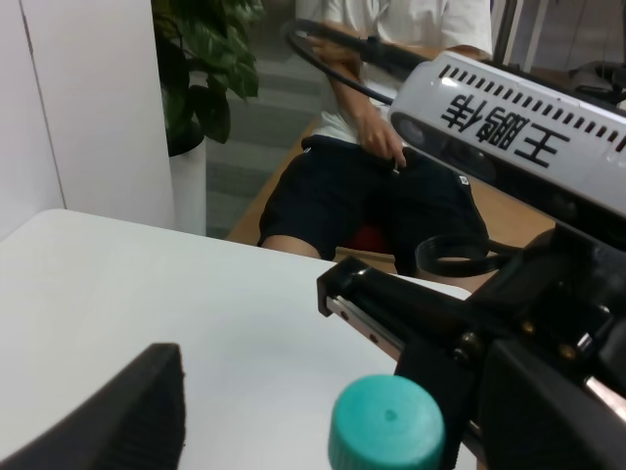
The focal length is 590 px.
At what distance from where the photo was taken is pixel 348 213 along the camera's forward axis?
1114mm

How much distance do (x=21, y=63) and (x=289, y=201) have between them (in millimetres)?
517

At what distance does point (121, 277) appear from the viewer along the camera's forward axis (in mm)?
657

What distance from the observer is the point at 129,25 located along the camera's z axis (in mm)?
921

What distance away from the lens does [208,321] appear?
23.91 inches

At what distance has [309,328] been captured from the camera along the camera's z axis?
607 mm

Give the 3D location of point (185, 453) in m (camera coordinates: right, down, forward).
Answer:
(-0.106, 0.172, 0.478)

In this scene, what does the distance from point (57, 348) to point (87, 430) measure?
0.525 metres

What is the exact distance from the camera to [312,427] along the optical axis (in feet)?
1.658

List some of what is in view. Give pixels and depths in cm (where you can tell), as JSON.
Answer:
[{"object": "cap", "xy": [386, 426]}, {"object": "person", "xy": [391, 167], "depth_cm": 113.0}, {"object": "potted plant", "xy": [205, 68], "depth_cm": 131.8}]

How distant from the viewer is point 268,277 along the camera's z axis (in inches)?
26.57

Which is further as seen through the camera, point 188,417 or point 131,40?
point 131,40

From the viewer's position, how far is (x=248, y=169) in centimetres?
223.8

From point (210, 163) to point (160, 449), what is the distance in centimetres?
221.6

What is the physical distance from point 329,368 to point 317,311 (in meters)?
0.081

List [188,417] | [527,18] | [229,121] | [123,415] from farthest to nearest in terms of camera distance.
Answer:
[527,18], [229,121], [188,417], [123,415]

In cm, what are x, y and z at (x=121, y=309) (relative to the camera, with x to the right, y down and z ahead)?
(-20.2, 7.3, 61.2)

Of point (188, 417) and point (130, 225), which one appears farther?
point (130, 225)
